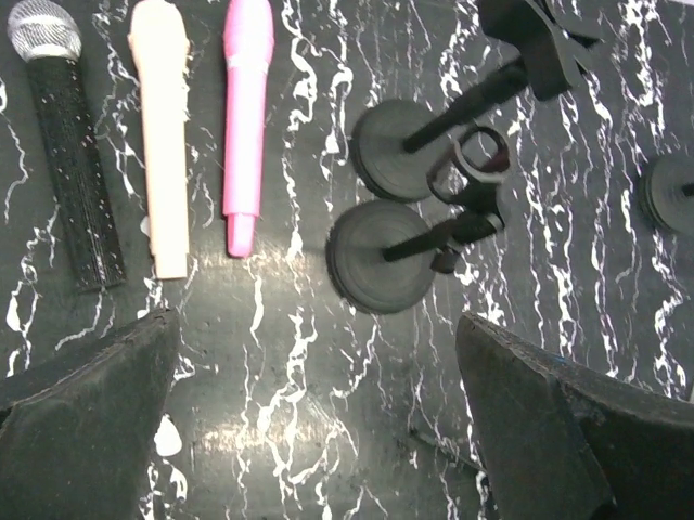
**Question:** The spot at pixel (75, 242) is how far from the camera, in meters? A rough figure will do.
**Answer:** 0.36 m

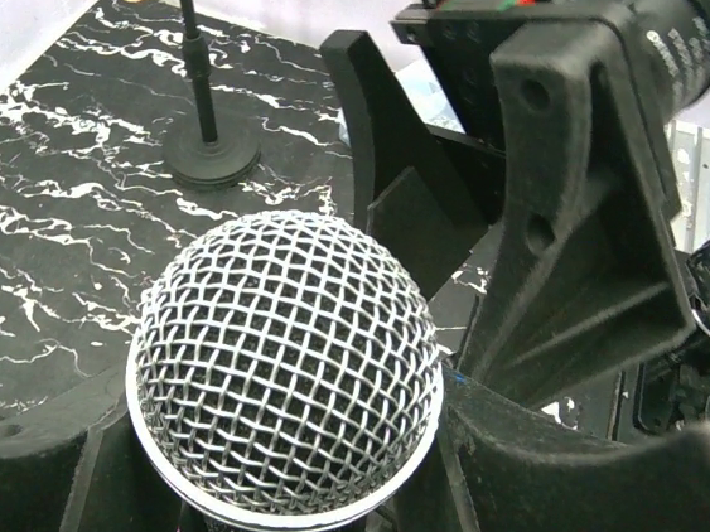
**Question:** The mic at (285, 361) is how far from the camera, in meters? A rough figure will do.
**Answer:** 0.08 m

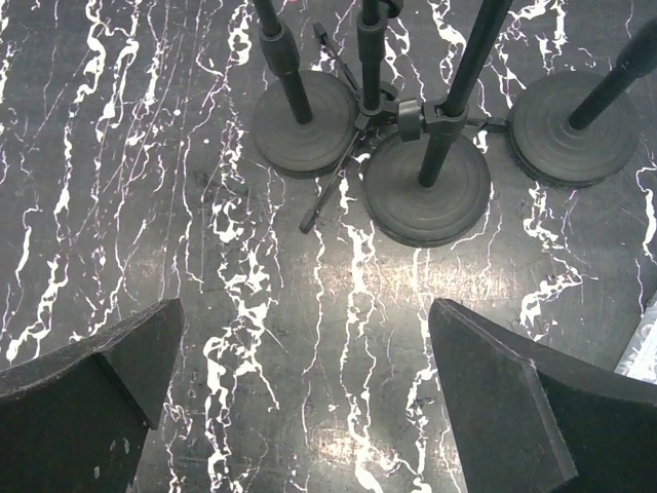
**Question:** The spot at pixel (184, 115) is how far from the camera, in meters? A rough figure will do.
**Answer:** 0.47 m

